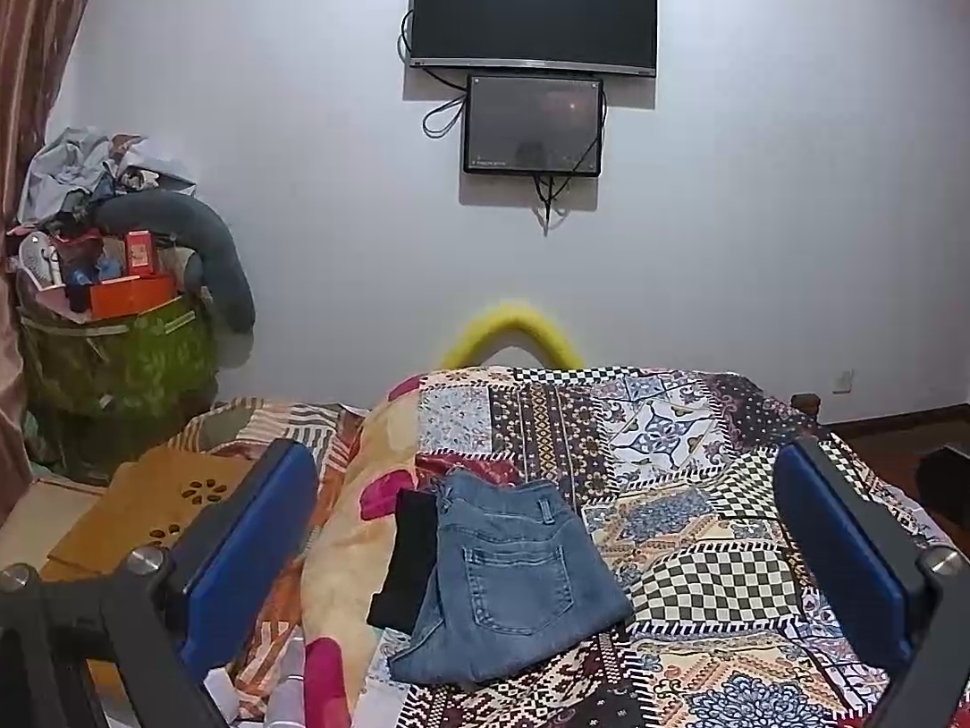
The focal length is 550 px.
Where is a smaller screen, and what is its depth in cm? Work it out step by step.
Pixel: (532, 125)
Edge pixels: (461, 124), (602, 133)
Apparent size = sqrt((602 - 461)^2 + (133 - 124)^2) = 141 px
Physical size: about 40.4 cm
Depth = focal length * physical size / apparent size = 550 * 40.4 / 141 = 157.6 cm
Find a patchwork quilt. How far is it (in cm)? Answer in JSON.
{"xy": [722, 696], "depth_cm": 32.2}
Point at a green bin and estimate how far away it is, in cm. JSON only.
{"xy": [114, 356], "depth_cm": 113.6}
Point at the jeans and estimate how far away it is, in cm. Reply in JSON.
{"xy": [508, 579], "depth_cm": 54.4}
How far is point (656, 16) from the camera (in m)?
1.487
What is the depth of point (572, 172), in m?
1.562
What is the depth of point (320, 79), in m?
1.503
